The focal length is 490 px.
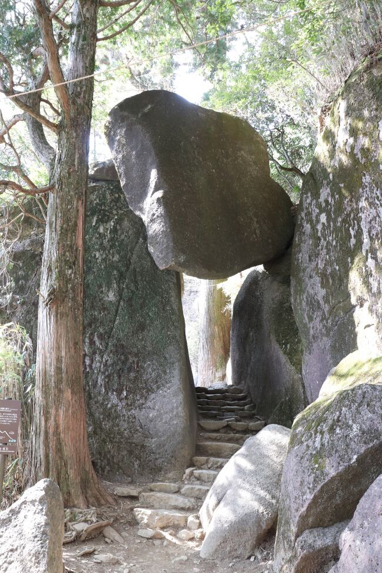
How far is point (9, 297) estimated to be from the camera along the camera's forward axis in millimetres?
7160

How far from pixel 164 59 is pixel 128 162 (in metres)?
7.29

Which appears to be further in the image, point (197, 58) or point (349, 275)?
point (197, 58)

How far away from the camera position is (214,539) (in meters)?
4.04

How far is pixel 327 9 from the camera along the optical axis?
631 cm

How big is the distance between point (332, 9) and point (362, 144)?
7.46 ft

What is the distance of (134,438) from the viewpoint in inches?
241

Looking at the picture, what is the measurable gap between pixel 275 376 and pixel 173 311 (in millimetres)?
1896

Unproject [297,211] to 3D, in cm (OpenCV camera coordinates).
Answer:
(159, -113, 738)

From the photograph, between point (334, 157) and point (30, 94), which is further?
point (30, 94)

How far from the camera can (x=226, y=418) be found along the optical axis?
7.52 m

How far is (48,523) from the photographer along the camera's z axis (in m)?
3.05

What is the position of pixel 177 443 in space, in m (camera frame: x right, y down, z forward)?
(-0.16, 1.92, 6.02)

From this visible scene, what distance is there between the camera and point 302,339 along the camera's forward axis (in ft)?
20.1

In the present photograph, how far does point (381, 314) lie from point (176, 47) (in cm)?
850

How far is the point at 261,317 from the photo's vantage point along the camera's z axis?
791 centimetres

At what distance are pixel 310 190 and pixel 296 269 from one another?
1013 millimetres

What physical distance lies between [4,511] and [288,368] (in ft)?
14.4

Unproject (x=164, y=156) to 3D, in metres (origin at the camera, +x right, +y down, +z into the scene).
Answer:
(-0.33, -1.65, 6.21)

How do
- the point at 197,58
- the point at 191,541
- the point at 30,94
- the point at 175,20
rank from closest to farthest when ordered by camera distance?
1. the point at 191,541
2. the point at 30,94
3. the point at 175,20
4. the point at 197,58

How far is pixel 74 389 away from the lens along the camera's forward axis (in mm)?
5000

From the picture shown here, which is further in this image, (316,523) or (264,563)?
(264,563)

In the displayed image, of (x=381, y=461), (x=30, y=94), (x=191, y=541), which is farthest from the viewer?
(x=30, y=94)
